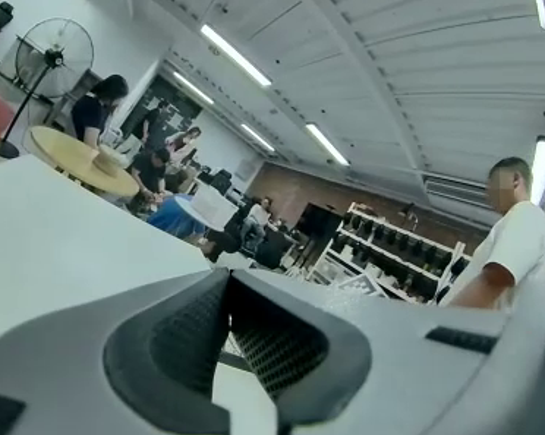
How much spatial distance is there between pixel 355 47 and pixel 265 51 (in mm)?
1453

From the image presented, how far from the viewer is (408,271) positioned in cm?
324.3

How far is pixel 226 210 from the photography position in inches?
69.33

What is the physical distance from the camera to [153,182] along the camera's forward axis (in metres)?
2.357

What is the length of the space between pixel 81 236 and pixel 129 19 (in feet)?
16.160

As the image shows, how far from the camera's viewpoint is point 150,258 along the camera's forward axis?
46.2 cm

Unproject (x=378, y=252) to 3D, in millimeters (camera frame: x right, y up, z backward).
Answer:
(1704, -601, -3611)

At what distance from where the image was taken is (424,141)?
9.020ft

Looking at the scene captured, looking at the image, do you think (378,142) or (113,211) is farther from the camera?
(378,142)

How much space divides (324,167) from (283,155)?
3.257ft

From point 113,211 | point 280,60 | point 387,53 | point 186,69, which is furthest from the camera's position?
point 186,69

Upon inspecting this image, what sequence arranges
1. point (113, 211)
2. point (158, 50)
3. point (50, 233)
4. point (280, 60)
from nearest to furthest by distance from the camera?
point (50, 233) < point (113, 211) < point (280, 60) < point (158, 50)

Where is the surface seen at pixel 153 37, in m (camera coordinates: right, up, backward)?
(-2.231, 3.475, -2.963)

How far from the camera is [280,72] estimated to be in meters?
2.955

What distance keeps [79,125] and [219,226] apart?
4.243 ft

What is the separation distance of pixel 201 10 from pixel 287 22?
1.432 m

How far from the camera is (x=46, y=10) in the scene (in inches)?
61.49

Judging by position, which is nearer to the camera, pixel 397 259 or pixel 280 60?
pixel 280 60

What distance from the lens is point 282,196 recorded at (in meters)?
5.392

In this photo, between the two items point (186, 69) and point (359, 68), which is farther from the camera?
point (186, 69)

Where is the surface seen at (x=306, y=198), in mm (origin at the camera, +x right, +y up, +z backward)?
(785, 417, -5115)

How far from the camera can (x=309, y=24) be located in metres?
1.811

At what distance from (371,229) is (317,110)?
222.8cm
